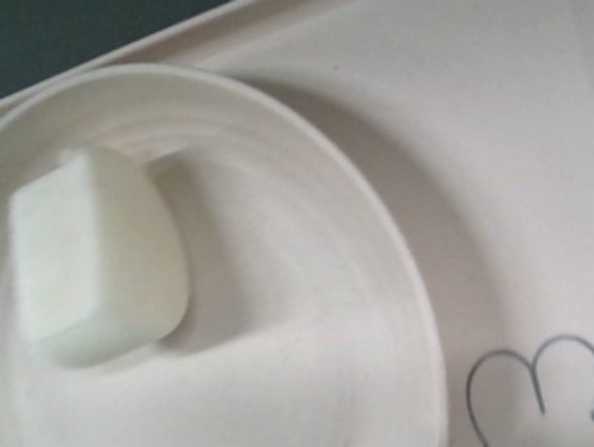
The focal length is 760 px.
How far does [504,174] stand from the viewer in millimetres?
207

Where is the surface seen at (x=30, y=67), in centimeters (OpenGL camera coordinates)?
(-9.3, 5.4, -28.2)

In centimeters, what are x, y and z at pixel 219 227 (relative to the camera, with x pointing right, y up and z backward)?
(-2.4, -0.1, -24.8)

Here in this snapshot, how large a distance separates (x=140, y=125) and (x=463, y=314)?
12.3 cm

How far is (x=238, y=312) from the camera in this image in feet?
0.802

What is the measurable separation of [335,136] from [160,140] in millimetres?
62

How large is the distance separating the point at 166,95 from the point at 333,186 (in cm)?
6.4

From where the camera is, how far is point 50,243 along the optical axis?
0.240 metres

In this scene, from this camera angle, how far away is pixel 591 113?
0.196 m

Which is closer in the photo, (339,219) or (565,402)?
(565,402)

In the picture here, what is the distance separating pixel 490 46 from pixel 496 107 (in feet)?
0.056

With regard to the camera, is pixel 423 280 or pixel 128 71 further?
pixel 128 71

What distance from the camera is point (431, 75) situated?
217 millimetres

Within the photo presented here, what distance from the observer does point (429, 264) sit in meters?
0.217

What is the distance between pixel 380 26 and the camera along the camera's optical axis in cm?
22.4

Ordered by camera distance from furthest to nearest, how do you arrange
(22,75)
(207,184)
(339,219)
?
(22,75) → (207,184) → (339,219)

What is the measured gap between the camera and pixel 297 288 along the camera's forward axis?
23.5cm

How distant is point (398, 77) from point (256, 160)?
5.2 centimetres

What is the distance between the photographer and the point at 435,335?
0.708 ft

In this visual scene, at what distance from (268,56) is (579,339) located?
12.6cm

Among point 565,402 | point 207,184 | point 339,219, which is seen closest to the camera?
point 565,402

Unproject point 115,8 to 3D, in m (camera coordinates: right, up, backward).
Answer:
(-0.060, 0.072, -0.267)

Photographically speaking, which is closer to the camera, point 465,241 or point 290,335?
point 465,241
